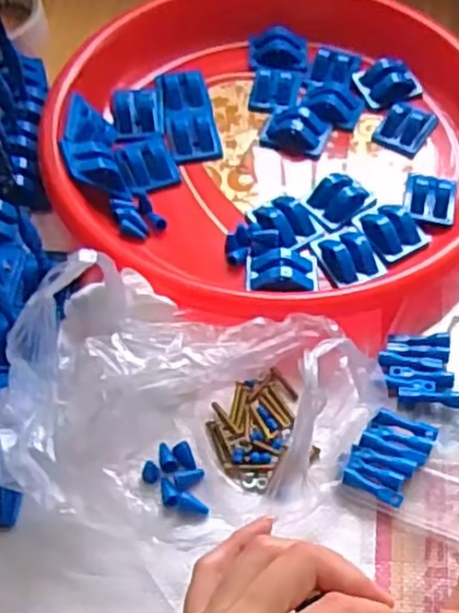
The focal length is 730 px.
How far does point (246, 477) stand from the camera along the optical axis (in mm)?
380

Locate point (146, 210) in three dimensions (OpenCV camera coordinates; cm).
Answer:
(-5.1, -5.8, 49.8)

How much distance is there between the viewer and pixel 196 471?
38.7 cm

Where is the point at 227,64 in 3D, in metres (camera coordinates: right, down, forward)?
(0.002, -0.175, 0.587)

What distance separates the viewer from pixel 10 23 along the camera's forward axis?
614 millimetres

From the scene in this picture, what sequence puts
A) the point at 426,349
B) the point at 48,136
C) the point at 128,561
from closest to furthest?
1. the point at 128,561
2. the point at 426,349
3. the point at 48,136

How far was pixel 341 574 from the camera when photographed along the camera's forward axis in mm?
280

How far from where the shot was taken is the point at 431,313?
44.1cm

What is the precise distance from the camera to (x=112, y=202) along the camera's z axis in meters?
0.496

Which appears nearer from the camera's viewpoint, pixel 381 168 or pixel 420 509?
pixel 420 509

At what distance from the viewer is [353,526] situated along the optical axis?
364mm

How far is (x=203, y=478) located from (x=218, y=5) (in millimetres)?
372

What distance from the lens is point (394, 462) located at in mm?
368

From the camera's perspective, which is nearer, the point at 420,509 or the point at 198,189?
the point at 420,509

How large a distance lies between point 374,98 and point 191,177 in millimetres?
153

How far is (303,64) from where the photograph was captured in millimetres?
587

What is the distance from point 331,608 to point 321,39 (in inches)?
18.25

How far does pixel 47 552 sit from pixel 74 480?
4.3 centimetres

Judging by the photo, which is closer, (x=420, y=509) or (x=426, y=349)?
(x=420, y=509)

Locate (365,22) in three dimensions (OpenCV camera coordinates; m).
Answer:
(0.104, -0.208, 0.578)

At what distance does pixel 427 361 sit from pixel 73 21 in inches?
16.47

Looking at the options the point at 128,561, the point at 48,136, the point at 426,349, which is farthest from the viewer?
the point at 48,136

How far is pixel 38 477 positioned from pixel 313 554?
0.467ft
